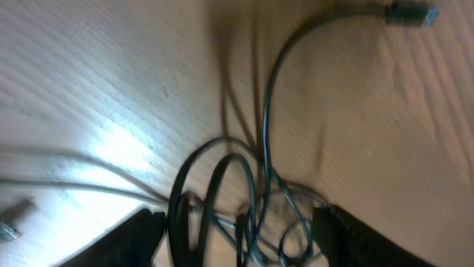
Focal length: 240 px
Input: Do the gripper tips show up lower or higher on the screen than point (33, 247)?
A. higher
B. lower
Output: A. higher
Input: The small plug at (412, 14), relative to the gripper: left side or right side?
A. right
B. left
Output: A. right
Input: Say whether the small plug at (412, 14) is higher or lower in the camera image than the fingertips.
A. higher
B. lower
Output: A. higher
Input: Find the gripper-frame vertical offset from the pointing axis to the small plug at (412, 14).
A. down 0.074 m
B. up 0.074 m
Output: B. up 0.074 m
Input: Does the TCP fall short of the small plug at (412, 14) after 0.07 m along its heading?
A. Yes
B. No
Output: A. Yes
